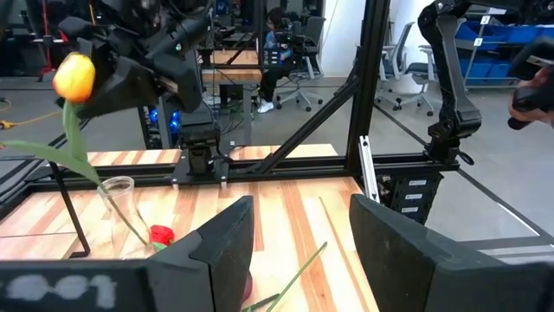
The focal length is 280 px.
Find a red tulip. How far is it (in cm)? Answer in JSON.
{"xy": [160, 234], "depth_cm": 45.9}
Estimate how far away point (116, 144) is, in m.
2.65
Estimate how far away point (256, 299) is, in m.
0.39
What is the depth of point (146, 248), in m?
0.44
